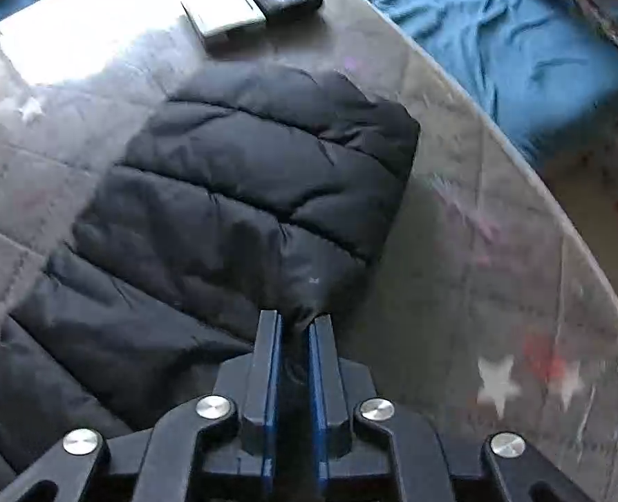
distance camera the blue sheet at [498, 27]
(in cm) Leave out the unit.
74.0

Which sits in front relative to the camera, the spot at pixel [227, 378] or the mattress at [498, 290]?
spot at pixel [227, 378]

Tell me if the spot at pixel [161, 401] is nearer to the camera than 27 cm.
Yes.

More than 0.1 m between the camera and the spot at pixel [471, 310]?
Yes.

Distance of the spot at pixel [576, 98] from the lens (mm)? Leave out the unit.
656

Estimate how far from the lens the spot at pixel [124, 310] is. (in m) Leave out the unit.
0.147

